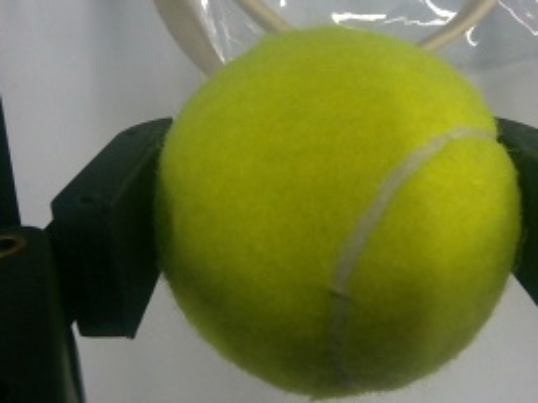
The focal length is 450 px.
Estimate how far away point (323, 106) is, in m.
0.069
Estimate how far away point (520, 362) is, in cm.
29.9
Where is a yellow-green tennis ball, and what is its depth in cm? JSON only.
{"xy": [339, 229], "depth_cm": 6.4}
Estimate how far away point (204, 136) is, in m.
0.075
